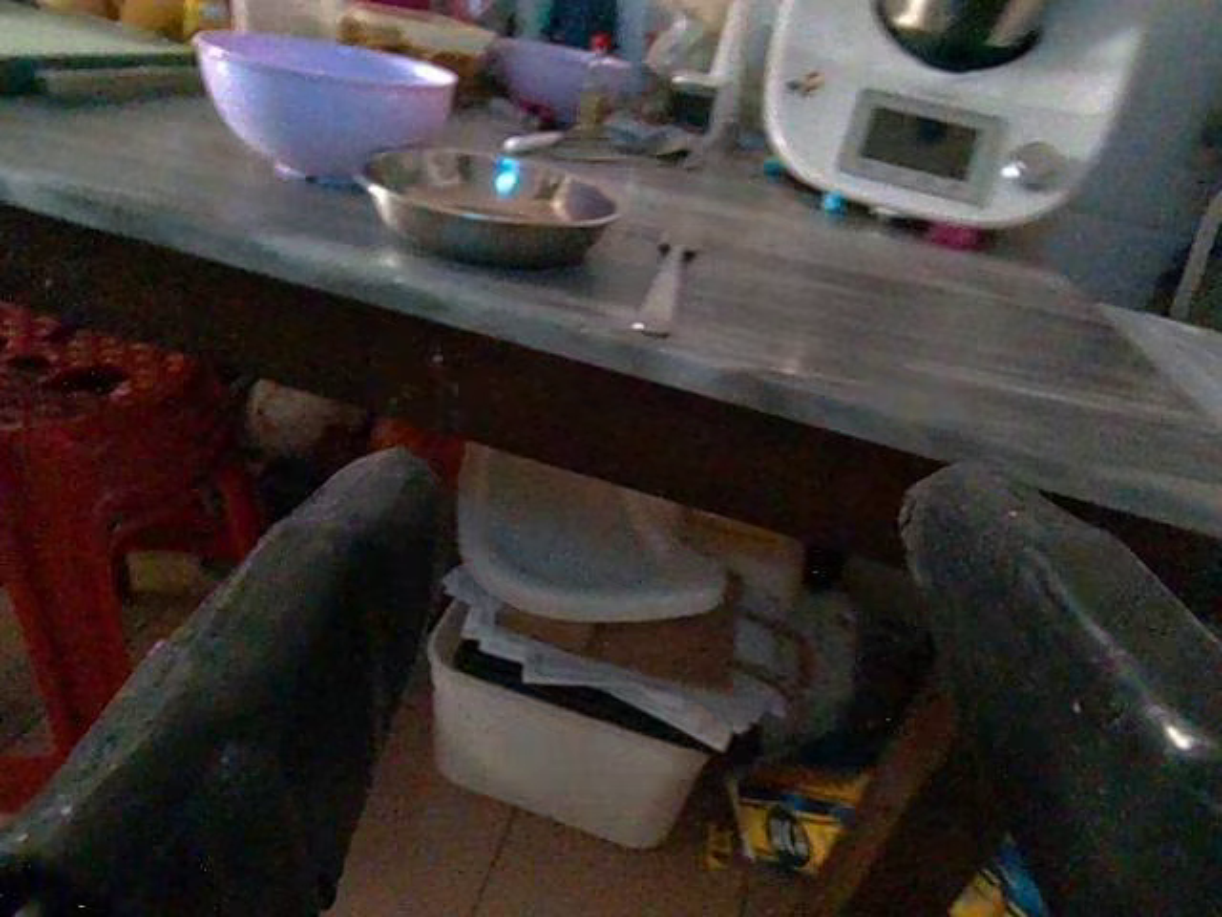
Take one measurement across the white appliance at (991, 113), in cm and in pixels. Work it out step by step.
Actual span ≈ 28.6 cm
Edges: (764, 113), (1119, 113)
Span in the image = 1119 - 764 = 355 px
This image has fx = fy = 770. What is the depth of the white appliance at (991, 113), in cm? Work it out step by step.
Depth = focal length * actual span / span in the image = 770 * 28.6 / 355 = 62.0 cm
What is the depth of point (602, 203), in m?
0.44
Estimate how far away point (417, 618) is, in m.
0.09
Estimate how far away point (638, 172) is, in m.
0.66
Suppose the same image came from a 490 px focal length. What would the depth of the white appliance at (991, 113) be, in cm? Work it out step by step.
Depth = focal length * actual span / span in the image = 490 * 28.6 / 355 = 39.5 cm
